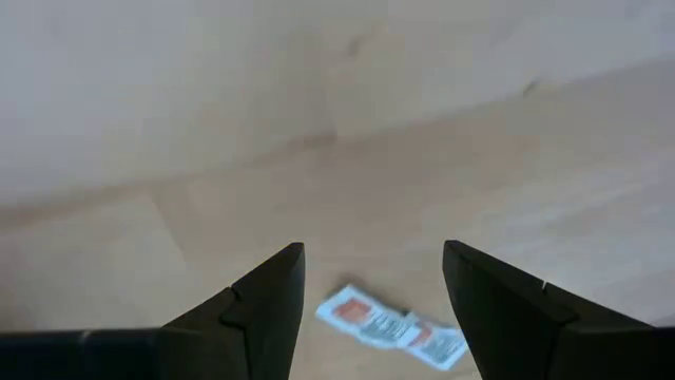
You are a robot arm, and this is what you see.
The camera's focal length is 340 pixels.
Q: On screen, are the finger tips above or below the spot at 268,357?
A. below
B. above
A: B
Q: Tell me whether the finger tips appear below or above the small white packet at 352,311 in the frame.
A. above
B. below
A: A
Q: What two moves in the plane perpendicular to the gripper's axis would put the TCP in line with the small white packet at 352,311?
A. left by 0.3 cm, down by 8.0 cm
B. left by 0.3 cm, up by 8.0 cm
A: A
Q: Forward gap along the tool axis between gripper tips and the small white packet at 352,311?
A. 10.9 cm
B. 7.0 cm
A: B
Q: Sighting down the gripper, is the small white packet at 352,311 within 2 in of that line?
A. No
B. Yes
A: A
